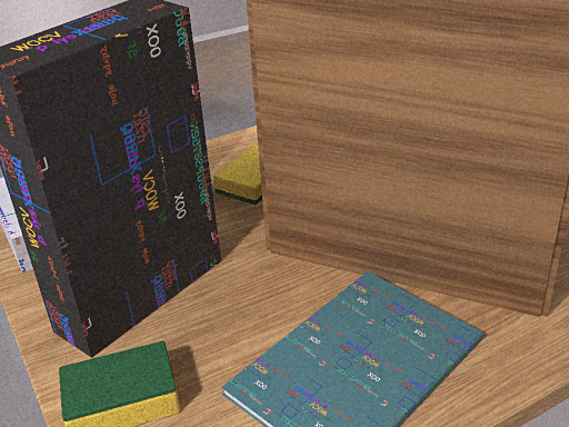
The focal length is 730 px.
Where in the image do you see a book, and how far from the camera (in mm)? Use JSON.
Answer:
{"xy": [352, 373], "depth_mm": 688}

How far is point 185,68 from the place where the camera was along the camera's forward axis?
2.297 ft

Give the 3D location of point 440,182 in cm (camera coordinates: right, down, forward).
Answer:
(15.3, -3.0, 70.8)

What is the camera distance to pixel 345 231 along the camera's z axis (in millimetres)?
794

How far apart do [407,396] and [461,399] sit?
0.172ft

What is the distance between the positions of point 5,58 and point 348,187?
1.129ft

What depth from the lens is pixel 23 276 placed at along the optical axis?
85.0cm

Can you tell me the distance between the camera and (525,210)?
26.96 inches

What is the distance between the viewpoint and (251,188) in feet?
3.046

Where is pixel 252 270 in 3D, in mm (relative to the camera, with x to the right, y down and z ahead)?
(-36, 65, 835)

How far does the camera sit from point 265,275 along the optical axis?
827 mm

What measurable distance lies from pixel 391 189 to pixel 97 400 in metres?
0.340

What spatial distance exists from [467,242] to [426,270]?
0.063 m

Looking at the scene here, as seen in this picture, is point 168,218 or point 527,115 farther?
point 168,218

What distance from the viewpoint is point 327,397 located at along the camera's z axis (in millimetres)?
666

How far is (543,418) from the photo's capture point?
5.477ft

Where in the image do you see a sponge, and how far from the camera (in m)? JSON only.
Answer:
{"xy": [117, 390], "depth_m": 0.657}

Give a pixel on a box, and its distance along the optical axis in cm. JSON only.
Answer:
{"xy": [105, 164], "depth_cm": 66.5}
